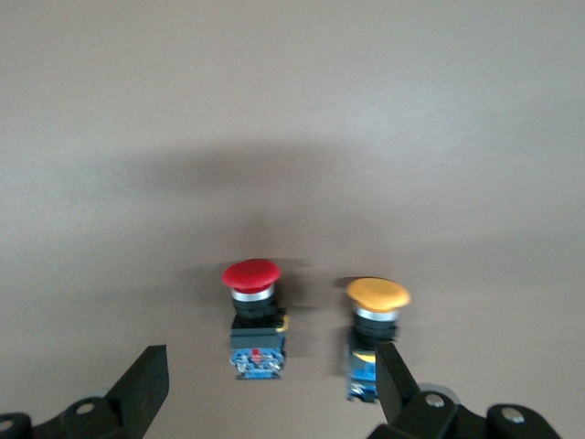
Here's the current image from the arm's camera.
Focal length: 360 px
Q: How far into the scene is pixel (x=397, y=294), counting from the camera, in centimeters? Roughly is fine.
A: about 23 centimeters
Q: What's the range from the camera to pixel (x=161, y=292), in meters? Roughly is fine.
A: about 0.26 meters
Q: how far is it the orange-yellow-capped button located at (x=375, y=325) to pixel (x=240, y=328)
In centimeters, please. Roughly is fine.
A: about 9 centimeters
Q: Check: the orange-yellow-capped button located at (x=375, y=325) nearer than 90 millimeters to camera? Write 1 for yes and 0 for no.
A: 0
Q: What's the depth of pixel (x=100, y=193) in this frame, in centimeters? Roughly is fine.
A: about 25 centimeters
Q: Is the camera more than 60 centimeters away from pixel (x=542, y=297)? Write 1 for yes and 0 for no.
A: 0
